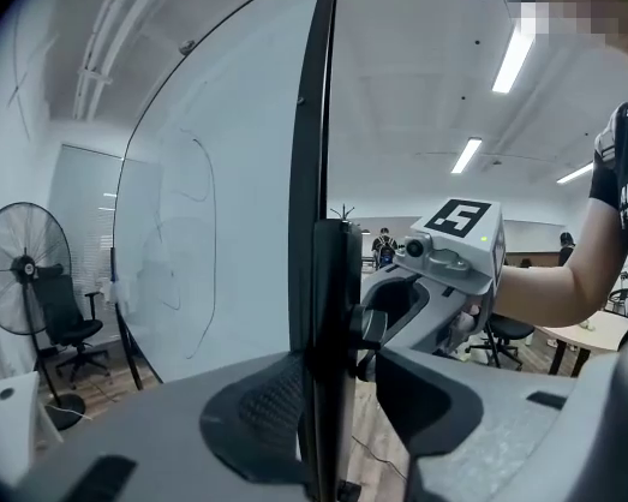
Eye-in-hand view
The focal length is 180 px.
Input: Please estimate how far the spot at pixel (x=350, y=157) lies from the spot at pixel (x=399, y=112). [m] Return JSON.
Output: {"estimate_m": 1.98}
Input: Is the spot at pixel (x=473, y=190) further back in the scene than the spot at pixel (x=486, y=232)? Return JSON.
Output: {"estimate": true}
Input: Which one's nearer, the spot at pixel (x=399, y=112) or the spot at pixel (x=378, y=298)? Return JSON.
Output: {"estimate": "spot at pixel (x=378, y=298)"}
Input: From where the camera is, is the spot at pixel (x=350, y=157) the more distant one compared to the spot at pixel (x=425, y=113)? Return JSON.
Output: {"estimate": true}
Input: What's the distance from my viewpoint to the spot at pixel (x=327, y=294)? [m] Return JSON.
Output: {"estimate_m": 0.09}
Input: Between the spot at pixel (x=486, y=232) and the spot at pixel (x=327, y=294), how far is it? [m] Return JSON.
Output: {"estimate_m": 0.14}
